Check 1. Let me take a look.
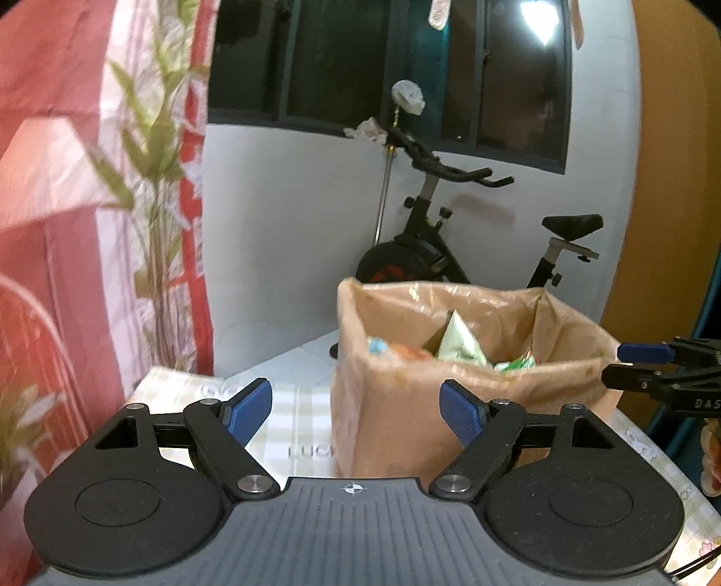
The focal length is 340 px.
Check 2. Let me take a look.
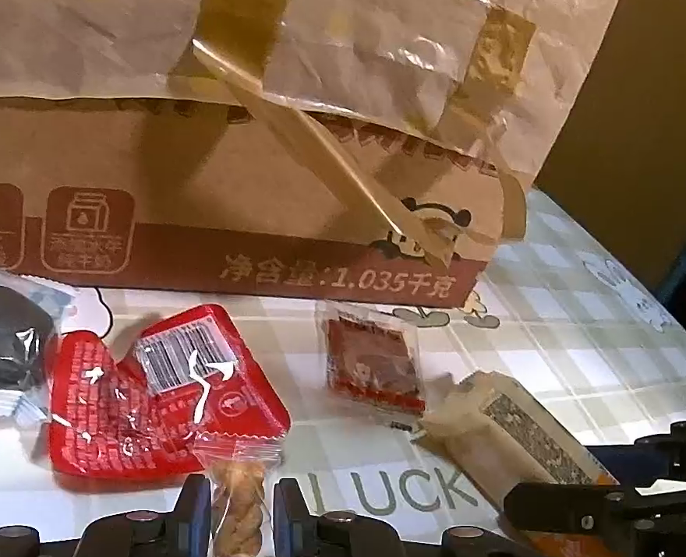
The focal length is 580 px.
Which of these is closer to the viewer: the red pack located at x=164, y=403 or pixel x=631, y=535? Looks like pixel x=631, y=535.
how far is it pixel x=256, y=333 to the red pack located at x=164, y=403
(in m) Looks like 0.068 m.
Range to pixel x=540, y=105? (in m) 0.259 m or so.
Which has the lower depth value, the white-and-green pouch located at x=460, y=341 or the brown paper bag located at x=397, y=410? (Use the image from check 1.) Going with the brown paper bag.
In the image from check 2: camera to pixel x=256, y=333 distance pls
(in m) 0.257 m from the camera.
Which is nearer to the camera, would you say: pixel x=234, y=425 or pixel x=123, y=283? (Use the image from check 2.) Looks like pixel x=234, y=425.
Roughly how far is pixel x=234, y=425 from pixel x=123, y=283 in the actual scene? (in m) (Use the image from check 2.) 0.087 m or so.
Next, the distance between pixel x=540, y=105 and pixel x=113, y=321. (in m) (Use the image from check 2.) Around 0.217 m.
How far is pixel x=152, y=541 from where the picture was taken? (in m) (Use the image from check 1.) Roughly 0.038 m from the viewpoint.
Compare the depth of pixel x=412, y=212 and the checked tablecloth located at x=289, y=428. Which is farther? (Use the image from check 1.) Pixel x=412, y=212.
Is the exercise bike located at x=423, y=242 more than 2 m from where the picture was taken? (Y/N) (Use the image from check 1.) N
